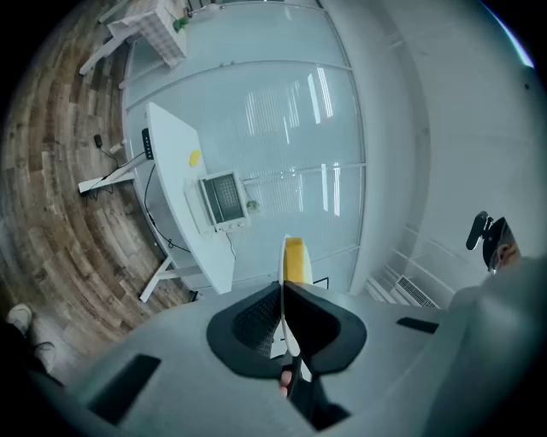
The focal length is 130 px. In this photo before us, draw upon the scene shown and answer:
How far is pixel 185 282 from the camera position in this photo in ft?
4.039

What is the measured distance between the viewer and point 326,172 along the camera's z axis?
1190 mm

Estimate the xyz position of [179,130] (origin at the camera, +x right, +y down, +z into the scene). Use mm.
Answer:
(-565, -519, 558)

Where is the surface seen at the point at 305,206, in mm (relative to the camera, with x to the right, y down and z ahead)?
(290, -130, 1286)

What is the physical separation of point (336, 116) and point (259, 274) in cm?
192.4

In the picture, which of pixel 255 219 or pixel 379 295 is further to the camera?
pixel 379 295

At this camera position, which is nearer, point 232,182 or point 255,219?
point 232,182

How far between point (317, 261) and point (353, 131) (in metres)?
1.573

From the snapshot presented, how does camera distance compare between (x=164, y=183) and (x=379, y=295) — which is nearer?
(x=164, y=183)

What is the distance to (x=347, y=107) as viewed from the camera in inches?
37.49

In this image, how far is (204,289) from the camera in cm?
132.6

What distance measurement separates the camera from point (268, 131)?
3.141 ft

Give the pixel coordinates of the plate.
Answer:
(281, 263)

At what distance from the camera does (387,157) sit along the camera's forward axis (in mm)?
1210

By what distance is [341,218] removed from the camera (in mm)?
1431

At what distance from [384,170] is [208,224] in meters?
1.960

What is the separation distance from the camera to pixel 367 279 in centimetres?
209.9

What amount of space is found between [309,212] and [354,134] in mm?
964
